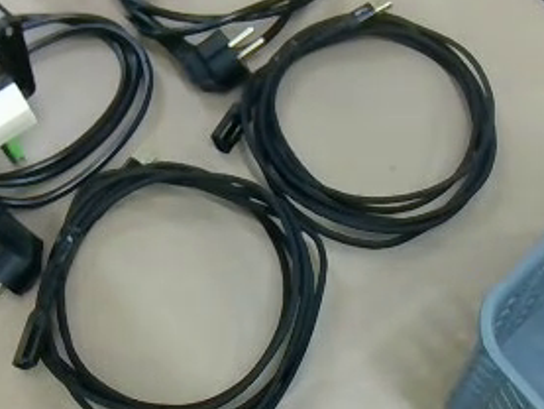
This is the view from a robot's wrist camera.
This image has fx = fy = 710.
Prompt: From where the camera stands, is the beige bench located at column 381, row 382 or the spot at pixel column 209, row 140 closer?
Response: The beige bench located at column 381, row 382 is nearer the lens.

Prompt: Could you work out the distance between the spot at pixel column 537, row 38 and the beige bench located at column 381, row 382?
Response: My estimate is 11.4in.

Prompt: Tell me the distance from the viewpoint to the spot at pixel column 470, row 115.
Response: The spot at pixel column 470, row 115 sits about 18.3in away.

